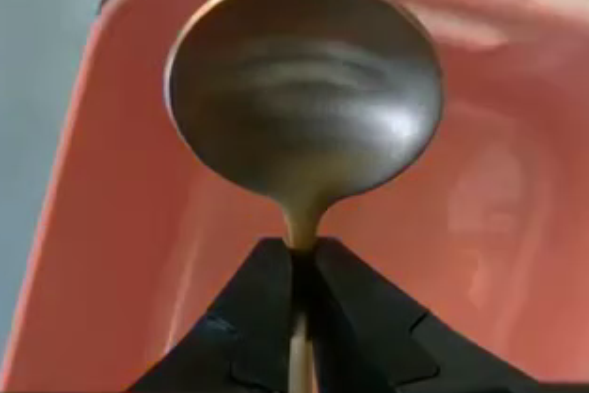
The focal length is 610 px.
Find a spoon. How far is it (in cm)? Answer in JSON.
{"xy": [305, 102], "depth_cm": 9.3}
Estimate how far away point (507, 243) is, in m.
0.194
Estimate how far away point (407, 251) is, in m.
0.199
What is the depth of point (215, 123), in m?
0.096
